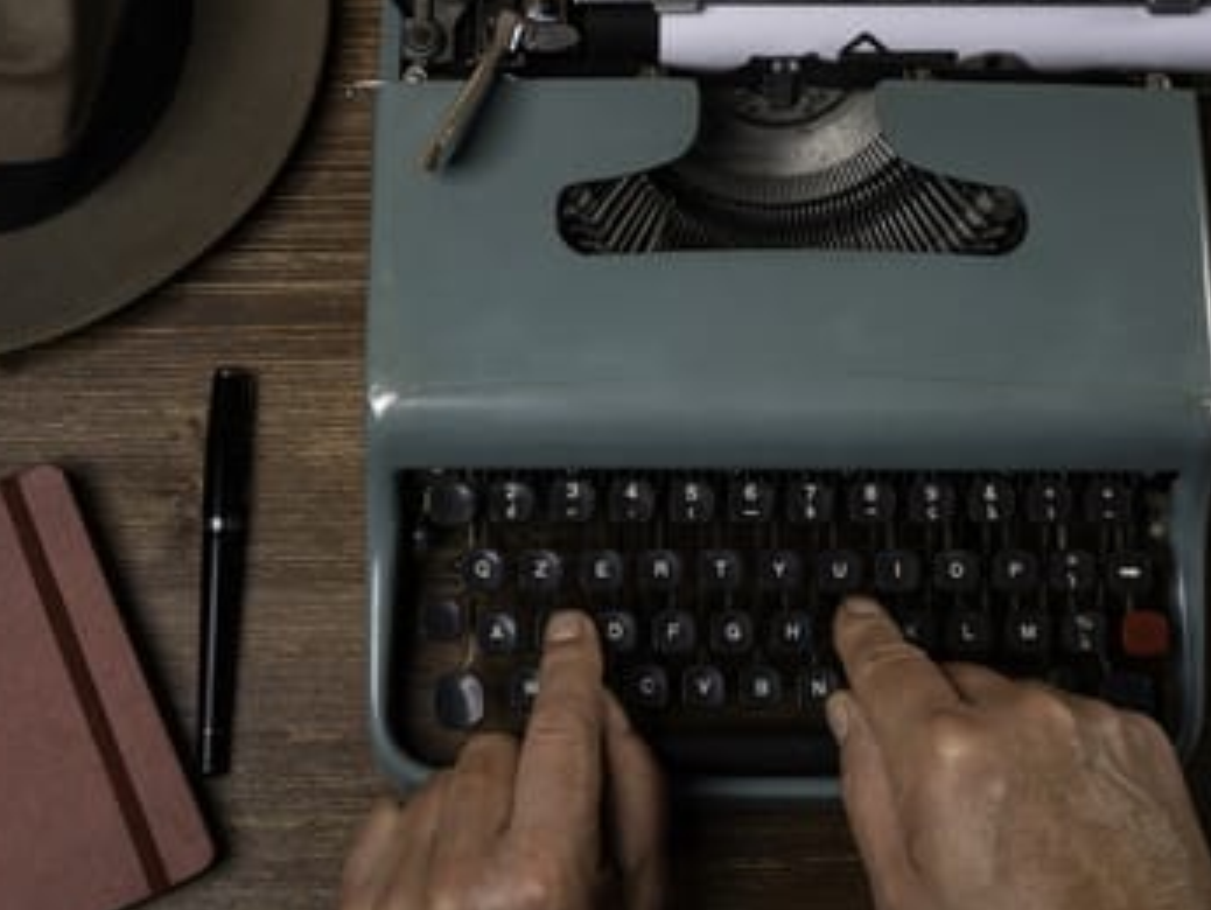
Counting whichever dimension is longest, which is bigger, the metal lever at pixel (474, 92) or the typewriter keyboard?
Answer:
the typewriter keyboard
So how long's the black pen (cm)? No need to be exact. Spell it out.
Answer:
fourteen centimetres
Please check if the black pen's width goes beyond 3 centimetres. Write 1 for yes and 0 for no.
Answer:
0
